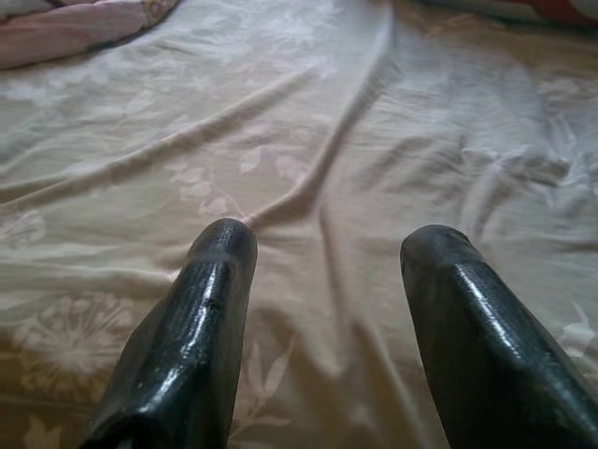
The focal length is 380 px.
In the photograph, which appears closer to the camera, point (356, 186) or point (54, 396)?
point (54, 396)

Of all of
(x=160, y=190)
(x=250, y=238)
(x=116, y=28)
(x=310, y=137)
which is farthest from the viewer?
(x=116, y=28)

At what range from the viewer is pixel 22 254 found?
283 mm

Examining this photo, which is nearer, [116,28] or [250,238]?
[250,238]

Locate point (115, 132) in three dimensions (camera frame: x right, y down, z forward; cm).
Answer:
(-18.6, -9.3, 37.7)

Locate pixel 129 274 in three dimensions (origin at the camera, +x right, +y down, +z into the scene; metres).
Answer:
(-0.128, 0.037, 0.281)

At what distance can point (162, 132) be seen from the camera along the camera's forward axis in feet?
1.259

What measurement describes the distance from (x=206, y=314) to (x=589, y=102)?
25.74 inches

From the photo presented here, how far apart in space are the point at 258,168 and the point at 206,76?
176 mm

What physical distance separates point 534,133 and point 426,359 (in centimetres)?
47.0

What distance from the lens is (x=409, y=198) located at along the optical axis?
359 mm

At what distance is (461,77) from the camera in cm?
52.7

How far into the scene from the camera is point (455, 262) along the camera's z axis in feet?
0.243

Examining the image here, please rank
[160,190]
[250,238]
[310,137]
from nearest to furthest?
[250,238] → [160,190] → [310,137]

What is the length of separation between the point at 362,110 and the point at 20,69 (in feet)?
1.280

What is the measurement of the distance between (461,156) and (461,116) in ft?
0.272

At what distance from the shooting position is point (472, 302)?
2.57 inches

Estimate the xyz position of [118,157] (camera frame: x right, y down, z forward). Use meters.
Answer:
(-0.172, -0.064, 0.354)

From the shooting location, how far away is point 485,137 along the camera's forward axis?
436 millimetres

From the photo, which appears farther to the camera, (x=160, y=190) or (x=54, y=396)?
(x=160, y=190)

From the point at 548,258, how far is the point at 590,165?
0.174 metres

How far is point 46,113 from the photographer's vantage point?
383 millimetres

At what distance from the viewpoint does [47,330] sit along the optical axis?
25.9 cm
